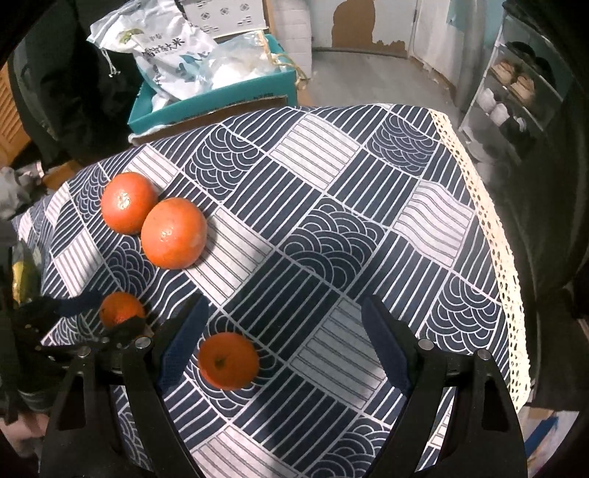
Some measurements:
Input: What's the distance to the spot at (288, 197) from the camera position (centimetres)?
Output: 21.9 cm.
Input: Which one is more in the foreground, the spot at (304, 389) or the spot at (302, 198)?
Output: The spot at (304, 389).
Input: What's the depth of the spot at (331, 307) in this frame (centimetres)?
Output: 17.6 cm.
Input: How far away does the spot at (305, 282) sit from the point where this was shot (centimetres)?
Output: 18.6 cm.
